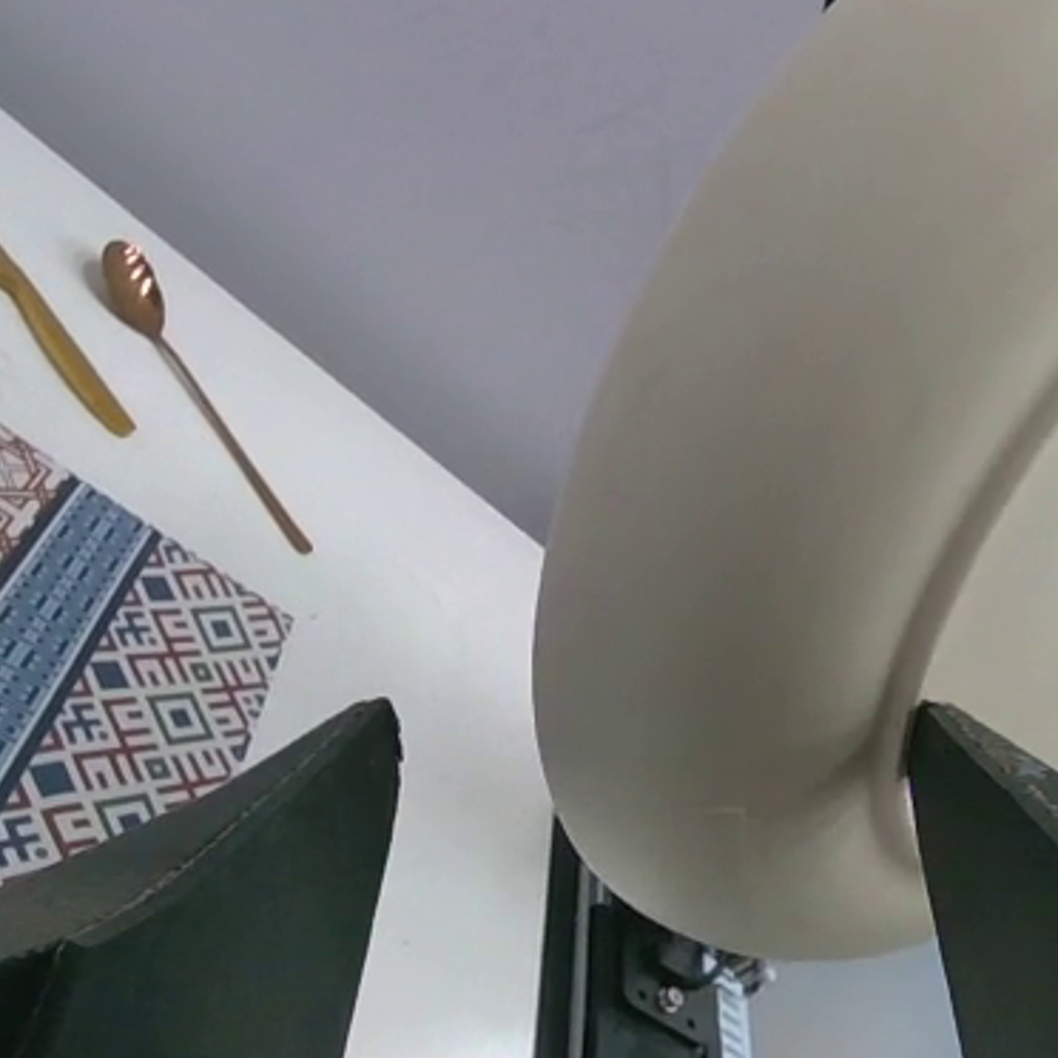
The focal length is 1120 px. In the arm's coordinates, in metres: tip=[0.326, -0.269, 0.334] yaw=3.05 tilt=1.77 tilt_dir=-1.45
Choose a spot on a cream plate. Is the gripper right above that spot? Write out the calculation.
Cream plate: at (1016, 388)
Where the gripper would land: (648, 720)
Error right in the image ≈ -0.008 m (measured parallel to the ground, though from here the point appears right of the landing spot)
Error up in the image ≈ -0.004 m
Image right, in the arm's axes = (cos(yaw), sin(yaw)) = (cos(3.05), sin(3.05)) = (-0.996, 0.091)
Image up, in the arm's axes = (-sin(yaw), cos(yaw)) = (-0.091, -0.996)
Move = error right * image right + error up * image up = -0.008 * (-0.996, 0.091) + (-0.004) * (-0.091, -0.996) = (0.008, 0.003) m
New position = tip + move = (0.326, -0.269) + (0.008, 0.003) = (0.334, -0.266) m
Distance to move = sqrt(0.008^2 + 0.003^2) = 0.009 m
Lined up (within 0.02 m)? 0.009 < 0.02, so yes
